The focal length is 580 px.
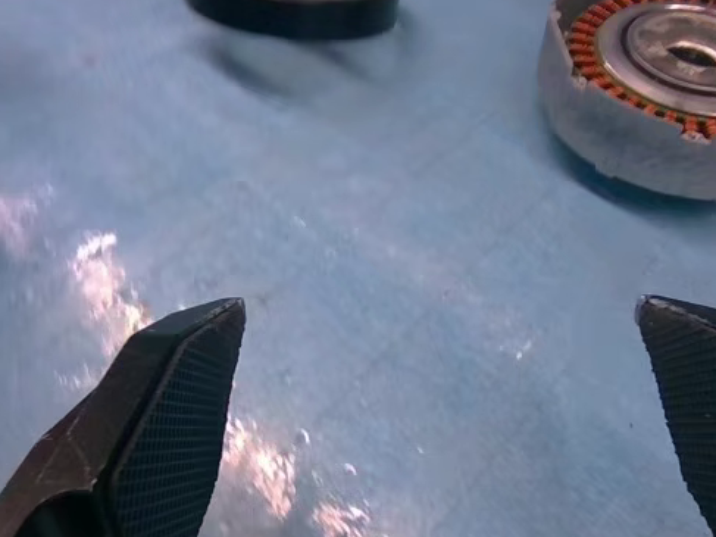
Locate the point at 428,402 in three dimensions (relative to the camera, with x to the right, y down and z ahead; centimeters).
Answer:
(1.9, 3.5, 15.4)

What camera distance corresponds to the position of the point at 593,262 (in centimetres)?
17.9

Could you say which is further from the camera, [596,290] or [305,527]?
[596,290]

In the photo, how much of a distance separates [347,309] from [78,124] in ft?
0.441

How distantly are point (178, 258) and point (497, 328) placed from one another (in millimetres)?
103

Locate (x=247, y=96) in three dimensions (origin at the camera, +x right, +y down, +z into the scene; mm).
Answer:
(-45, -70, 235)

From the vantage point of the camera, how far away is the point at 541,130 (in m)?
0.214

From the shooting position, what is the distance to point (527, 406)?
15.2 cm

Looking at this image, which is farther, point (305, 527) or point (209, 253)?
point (209, 253)

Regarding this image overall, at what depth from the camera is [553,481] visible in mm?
142

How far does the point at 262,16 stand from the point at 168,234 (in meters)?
0.090

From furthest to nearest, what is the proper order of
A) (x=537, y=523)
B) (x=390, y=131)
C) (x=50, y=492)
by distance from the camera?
(x=390, y=131) → (x=537, y=523) → (x=50, y=492)

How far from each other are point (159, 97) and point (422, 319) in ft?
0.476

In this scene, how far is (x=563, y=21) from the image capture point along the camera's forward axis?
202mm

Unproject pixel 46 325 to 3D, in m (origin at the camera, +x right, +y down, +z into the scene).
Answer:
(-0.091, 0.017, 0.171)

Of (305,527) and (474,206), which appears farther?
(474,206)

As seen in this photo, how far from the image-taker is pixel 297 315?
0.173 metres

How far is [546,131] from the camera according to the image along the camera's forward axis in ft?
0.702

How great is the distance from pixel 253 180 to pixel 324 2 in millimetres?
71

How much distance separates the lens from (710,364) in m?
0.081

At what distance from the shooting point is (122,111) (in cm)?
22.9

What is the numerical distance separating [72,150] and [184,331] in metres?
0.163

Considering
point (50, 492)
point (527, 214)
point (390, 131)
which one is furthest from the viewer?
point (390, 131)
